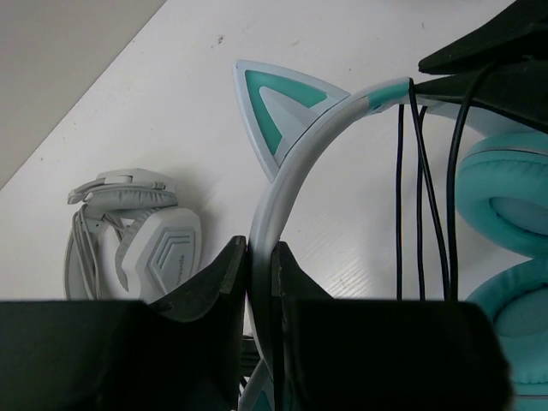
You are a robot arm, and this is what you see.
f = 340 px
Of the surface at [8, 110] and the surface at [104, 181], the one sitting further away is the surface at [8, 110].
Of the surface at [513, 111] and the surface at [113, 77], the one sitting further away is the surface at [113, 77].
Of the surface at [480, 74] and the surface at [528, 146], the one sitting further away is the surface at [528, 146].
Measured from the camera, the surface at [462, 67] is 5.6 inches away.
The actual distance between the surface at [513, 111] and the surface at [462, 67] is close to 1.9 inches.
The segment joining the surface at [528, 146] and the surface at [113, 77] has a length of 22.9 inches.
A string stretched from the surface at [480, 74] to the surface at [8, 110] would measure 25.1 inches.
